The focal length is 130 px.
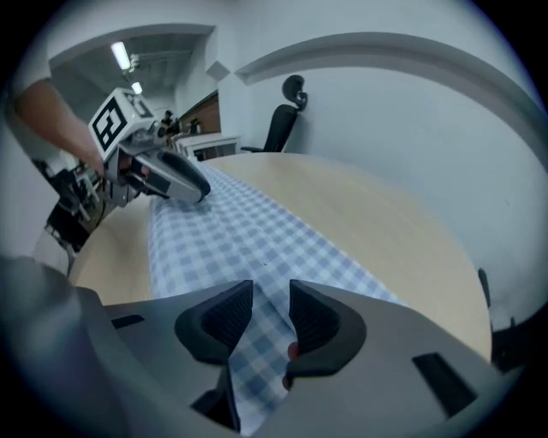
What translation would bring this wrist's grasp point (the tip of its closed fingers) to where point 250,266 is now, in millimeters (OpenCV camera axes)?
(-17, 3, 33)

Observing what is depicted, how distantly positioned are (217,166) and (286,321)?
17.49 inches

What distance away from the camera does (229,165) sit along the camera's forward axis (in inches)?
16.01

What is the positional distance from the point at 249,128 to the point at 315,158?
3.850 feet

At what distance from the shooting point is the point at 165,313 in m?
0.05

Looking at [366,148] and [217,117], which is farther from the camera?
[217,117]

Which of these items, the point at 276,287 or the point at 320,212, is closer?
the point at 276,287

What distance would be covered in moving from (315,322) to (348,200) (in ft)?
0.87

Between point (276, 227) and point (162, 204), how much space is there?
217 mm

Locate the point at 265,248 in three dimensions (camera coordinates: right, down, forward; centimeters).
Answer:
(-0.8, 4.0, 15.9)

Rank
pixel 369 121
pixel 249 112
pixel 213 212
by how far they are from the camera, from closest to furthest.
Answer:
pixel 213 212 → pixel 369 121 → pixel 249 112

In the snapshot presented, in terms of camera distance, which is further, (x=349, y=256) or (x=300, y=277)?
(x=349, y=256)

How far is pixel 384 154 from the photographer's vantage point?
1.875 feet

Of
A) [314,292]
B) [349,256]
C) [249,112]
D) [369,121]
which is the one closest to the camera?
[314,292]

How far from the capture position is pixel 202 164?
41.3 cm

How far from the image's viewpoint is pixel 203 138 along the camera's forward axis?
4.033 feet

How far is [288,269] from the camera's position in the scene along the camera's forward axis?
0.14m

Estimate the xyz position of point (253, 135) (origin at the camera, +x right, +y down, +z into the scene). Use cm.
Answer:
(-20.1, -92.2, 132.8)

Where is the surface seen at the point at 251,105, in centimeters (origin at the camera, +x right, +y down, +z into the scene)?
(-22.2, -121.5, 115.5)

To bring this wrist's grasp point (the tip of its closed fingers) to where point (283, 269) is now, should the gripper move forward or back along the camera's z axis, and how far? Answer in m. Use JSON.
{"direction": "forward", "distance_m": 0.031}

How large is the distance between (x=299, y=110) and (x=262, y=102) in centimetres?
66.3

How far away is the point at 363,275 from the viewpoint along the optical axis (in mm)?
133

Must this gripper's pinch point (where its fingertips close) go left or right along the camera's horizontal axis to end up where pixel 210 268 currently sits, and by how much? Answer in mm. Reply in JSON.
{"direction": "left", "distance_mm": 62}

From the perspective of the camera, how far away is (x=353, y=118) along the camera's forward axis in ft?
2.00

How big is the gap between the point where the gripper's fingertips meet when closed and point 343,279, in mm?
95

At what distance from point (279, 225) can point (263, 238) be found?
0.03 metres

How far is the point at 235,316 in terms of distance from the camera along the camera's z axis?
0.263 ft
